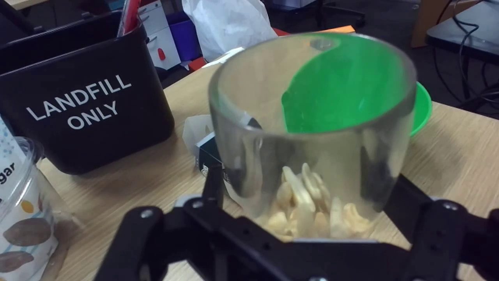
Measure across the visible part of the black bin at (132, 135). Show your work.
True size ≈ 19.3 cm
Opposite edges: (60, 27), (104, 165)
Apparent size = √((104 − 60)² + (165 − 27)²) = 145 px
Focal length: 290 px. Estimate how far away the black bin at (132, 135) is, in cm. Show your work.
Depth = focal length × true size / apparent size = 290 × 19.3 / 145 = 38.6 cm
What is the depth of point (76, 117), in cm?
33.7
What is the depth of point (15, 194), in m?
0.273
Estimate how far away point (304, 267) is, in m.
0.073
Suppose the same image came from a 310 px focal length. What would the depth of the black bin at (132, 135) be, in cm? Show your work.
Depth = focal length × true size / apparent size = 310 × 19.3 / 145 = 41.3 cm
